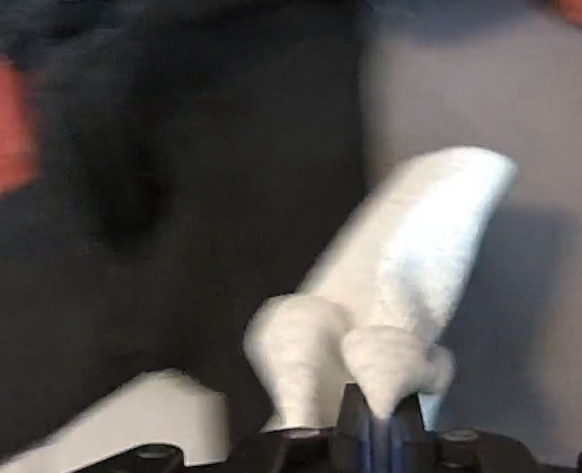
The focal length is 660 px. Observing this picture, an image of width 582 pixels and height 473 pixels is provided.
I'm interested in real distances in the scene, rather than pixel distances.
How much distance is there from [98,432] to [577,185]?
238 millimetres

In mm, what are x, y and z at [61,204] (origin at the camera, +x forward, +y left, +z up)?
(367, 132, 18)

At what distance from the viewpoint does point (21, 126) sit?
422 mm

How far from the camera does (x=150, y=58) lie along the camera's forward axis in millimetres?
290

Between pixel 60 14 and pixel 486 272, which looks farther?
pixel 60 14

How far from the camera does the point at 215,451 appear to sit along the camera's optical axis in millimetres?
265

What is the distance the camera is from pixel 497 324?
0.623 feet

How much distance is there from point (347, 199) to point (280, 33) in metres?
0.073

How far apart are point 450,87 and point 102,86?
0.575 ft

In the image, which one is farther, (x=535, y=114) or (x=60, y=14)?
(x=60, y=14)

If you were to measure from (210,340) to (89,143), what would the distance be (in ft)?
0.399

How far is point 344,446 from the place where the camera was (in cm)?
9.8

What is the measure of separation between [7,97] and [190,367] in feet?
0.866

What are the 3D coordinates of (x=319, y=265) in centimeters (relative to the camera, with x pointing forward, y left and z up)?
(25.2, -1.1, -1.1)

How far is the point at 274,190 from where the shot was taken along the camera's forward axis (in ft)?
0.860

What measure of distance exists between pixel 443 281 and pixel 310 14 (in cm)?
14.9

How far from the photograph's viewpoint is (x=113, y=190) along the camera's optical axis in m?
0.331

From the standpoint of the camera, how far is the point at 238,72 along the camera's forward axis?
0.269 m

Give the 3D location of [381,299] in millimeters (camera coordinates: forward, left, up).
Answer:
(146, -20, -14)

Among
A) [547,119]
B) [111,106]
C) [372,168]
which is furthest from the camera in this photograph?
[111,106]

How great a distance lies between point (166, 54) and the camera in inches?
11.23

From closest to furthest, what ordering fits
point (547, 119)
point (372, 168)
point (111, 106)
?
point (547, 119) → point (372, 168) → point (111, 106)

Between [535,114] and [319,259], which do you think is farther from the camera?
[319,259]
